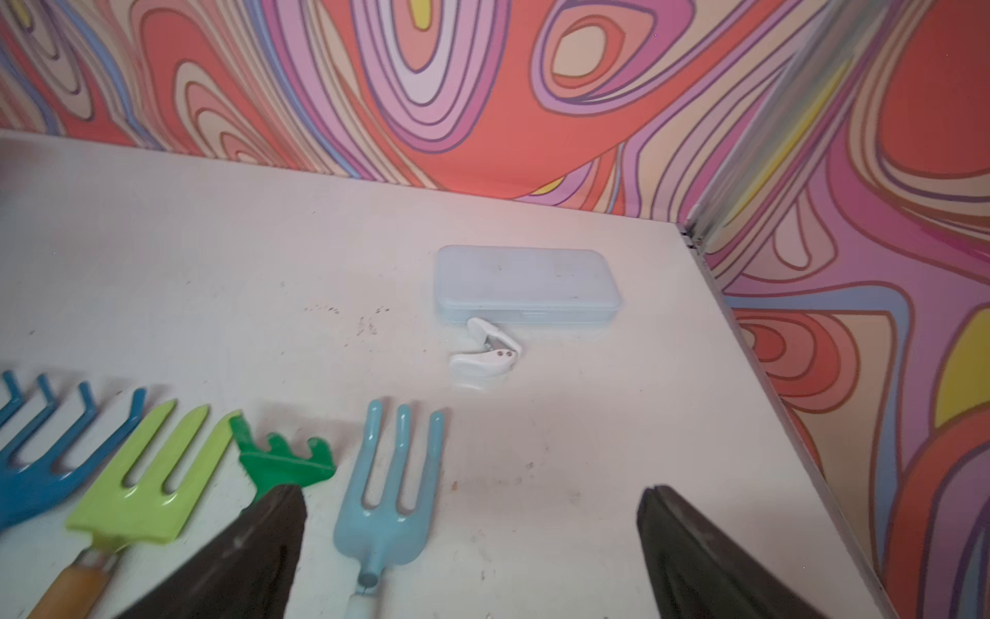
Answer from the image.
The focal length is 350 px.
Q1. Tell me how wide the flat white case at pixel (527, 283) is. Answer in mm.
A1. 87 millimeters

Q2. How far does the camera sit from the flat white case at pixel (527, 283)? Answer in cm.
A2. 37.8 centimeters

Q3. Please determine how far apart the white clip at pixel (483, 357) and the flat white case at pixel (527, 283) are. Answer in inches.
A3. 4.0 inches

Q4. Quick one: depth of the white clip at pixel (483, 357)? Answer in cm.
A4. 31.9 centimeters

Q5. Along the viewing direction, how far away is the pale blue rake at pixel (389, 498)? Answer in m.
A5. 0.251 meters

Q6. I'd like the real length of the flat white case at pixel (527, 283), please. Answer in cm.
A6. 20.5 centimeters

